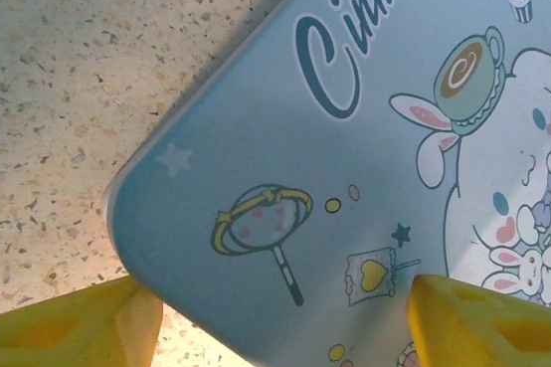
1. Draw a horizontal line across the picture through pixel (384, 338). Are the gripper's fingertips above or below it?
above
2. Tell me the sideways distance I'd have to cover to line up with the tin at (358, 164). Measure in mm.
right by 19 millimeters
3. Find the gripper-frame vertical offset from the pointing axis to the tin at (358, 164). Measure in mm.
up by 26 millimeters
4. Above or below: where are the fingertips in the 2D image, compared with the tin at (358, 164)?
below
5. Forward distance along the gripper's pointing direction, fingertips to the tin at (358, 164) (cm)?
1.9 centimeters
